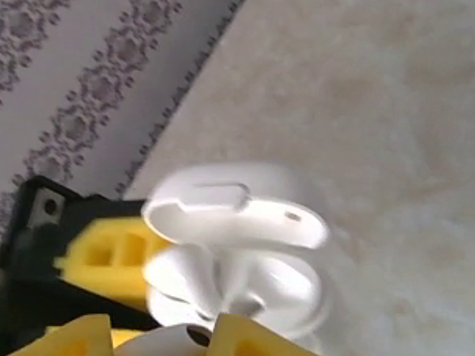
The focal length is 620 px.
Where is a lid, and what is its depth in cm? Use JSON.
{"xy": [206, 206], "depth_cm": 13.8}
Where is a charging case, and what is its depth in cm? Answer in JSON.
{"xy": [246, 229], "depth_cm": 14.1}
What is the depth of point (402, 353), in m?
0.440
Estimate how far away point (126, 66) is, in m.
0.798
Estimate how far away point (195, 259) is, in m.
0.141
